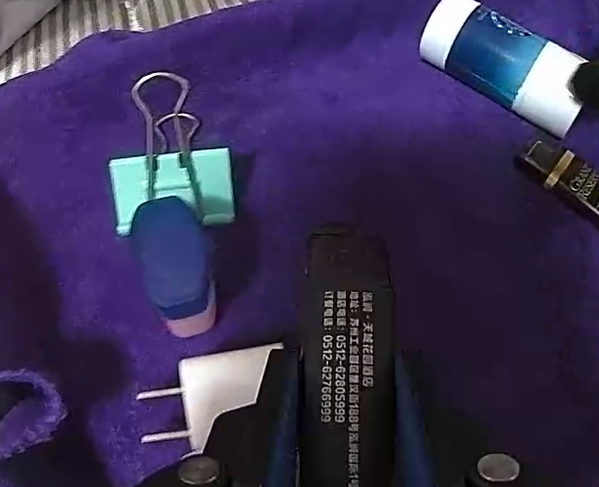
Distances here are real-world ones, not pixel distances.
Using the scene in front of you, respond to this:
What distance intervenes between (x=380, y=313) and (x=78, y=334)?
0.104 m

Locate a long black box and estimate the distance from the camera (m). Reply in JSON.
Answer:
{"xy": [345, 367], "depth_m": 0.117}

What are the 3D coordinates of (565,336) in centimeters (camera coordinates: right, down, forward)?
(9.4, 3.4, 17.4)

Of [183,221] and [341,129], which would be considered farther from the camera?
[341,129]

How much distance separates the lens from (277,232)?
19.0 centimetres

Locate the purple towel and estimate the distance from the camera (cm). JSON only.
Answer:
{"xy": [354, 111], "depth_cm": 22.0}

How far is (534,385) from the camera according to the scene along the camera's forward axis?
0.165 metres

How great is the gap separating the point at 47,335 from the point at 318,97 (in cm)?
14.3

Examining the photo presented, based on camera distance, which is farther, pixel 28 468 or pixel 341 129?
pixel 341 129

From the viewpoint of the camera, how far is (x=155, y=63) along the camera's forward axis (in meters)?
0.198

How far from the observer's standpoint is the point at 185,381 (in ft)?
0.451

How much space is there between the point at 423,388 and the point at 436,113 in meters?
0.150

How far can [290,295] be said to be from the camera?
17.9cm

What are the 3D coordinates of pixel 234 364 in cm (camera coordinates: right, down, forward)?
(-1.8, 3.2, 14.1)

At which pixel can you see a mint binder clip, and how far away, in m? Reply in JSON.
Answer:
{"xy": [173, 182], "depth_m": 0.180}

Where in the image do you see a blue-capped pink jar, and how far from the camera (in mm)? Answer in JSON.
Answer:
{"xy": [177, 270], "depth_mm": 145}

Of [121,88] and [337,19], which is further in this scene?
[337,19]

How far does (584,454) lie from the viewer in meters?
0.153

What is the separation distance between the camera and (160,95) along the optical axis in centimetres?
20.5

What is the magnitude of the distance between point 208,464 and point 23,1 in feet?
0.814

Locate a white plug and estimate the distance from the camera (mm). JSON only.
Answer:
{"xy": [213, 393], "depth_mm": 136}

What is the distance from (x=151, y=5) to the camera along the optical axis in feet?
0.856
